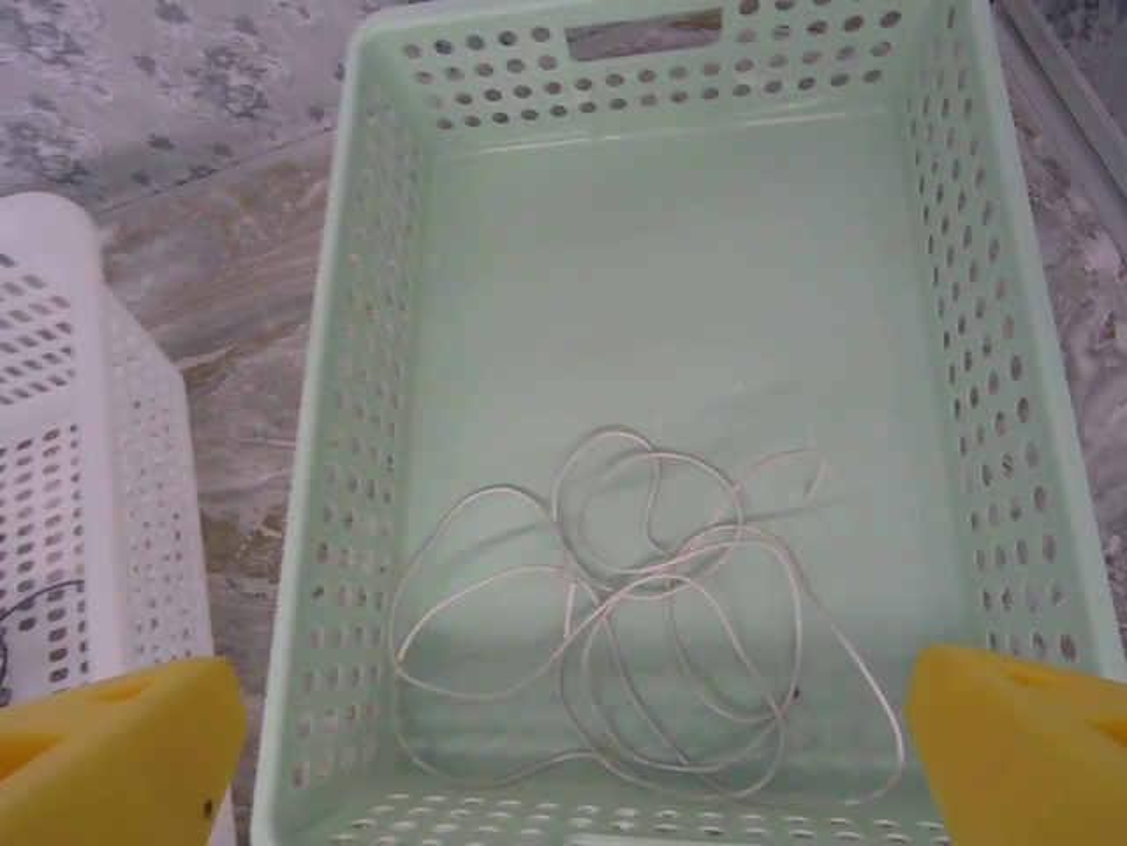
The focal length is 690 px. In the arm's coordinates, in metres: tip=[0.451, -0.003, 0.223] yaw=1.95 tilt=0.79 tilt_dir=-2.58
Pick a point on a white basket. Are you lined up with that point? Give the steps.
White basket: pixel (99, 510)
Going straight down, the gripper lands at: (659, 668)
Offset right in the image ≈ -0.175 m
Offset up in the image ≈ 0.052 m
Image right, in the arm's axes = (cos(yaw), sin(yaw)) = (cos(1.95), sin(1.95)) = (-0.370, 0.929)
Image up, in the arm's axes = (-sin(yaw), cos(yaw)) = (-0.929, -0.370)
Move = offset right × image right + offset up × image up = -0.175 × (-0.370, 0.929) + 0.052 × (-0.929, -0.370) = (0.016, -0.182) m
New position = tip + move = (0.451, -0.003) + (0.016, -0.182) = (0.467, -0.185) m
Length of the move = √(0.016² + (-0.182)²) = 0.183 m
Lined up (within 0.02 m)? 0.183 ≥ 0.02, so no
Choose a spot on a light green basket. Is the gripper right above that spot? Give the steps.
Light green basket: pixel (749, 245)
Going straight down, the gripper lands at: (659, 668)
Offset right in the image ≈ 0.053 m
Offset up in the image ≈ 0.188 m
Image right, in the arm's axes = (cos(yaw), sin(yaw)) = (cos(1.95), sin(1.95)) = (-0.370, 0.929)
Image up, in the arm's axes = (-sin(yaw), cos(yaw)) = (-0.929, -0.370)
Move = offset right × image right + offset up × image up = 0.053 × (-0.370, 0.929) + 0.188 × (-0.929, -0.370) = (-0.194, -0.020) m
New position = tip + move = (0.451, -0.003) + (-0.194, -0.020) = (0.257, -0.023) m
Length of the move = √((-0.194)² + (-0.020)²) = 0.195 m
Lined up (within 0.02 m)? 0.195 ≥ 0.02, so no
